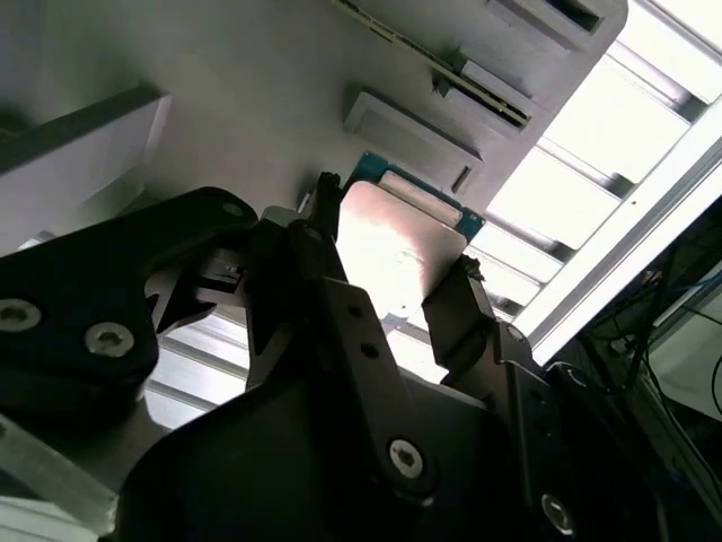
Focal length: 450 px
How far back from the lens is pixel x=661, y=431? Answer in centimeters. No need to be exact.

93

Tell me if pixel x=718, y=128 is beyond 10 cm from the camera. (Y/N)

Y

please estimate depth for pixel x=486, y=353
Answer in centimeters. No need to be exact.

11

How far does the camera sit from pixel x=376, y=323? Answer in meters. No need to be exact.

0.09

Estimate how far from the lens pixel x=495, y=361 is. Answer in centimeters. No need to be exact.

11

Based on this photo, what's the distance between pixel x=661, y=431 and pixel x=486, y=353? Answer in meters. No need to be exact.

1.07

